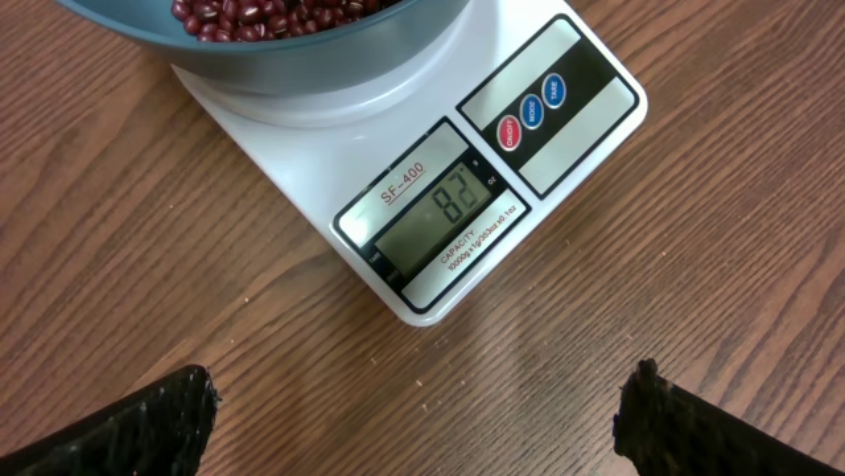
what length is the display
=> I'd guess 51 mm.
To pick up the display, how wide is it across?
=> Just about 20 mm.
Give me the depth of the blue bowl.
=> About 121 mm from the camera.
Looking at this photo, what's the depth of the white scale?
=> Close to 183 mm.
